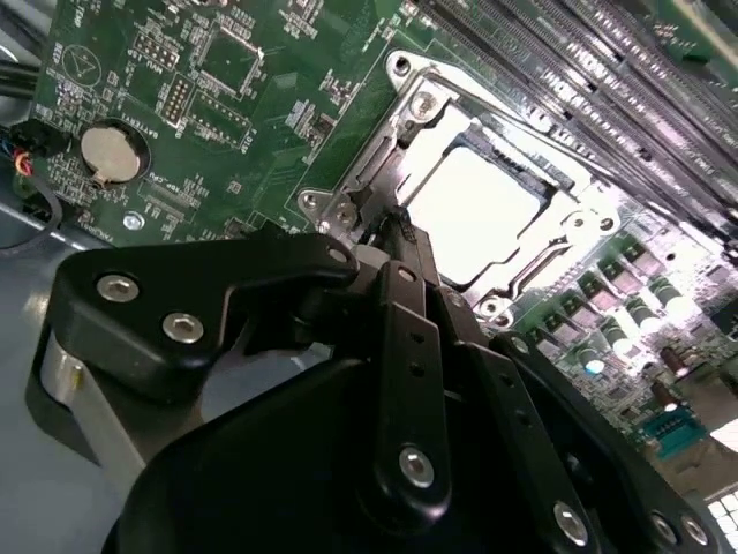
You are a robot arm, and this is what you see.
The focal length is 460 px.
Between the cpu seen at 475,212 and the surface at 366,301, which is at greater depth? The cpu seen at 475,212 is further.
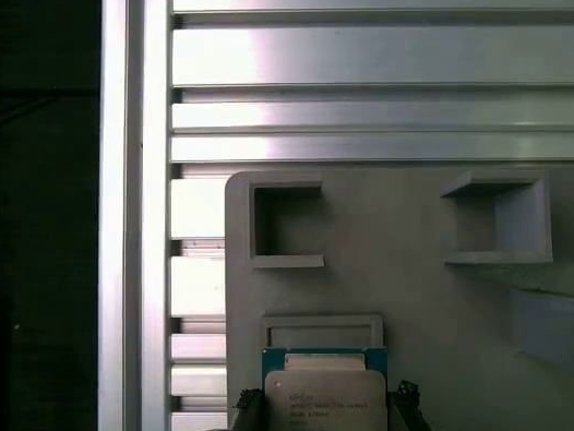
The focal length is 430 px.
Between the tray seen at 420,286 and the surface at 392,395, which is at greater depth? The tray seen at 420,286 is further.
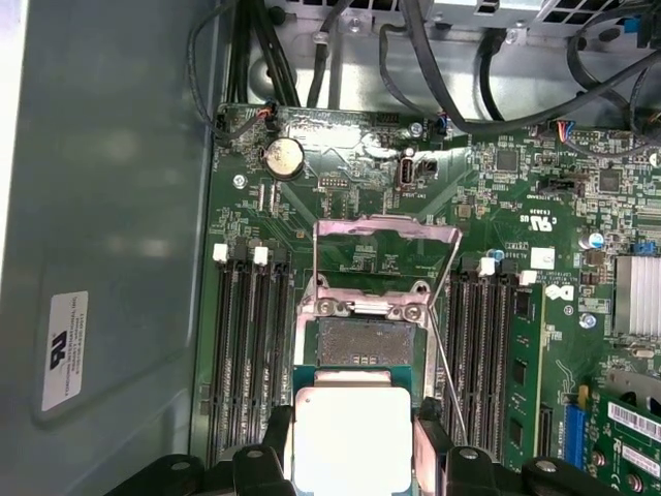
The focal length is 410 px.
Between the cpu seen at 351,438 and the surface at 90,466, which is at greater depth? The cpu seen at 351,438 is further.
